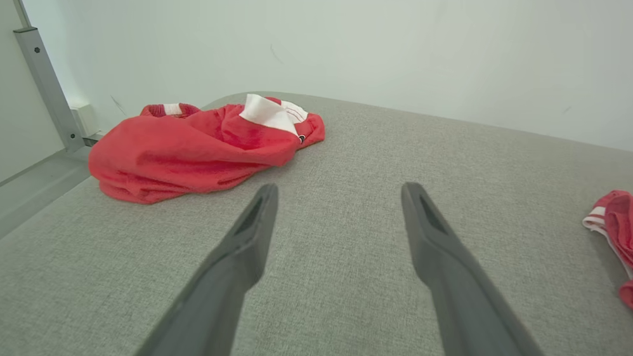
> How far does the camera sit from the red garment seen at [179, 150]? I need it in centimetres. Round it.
24
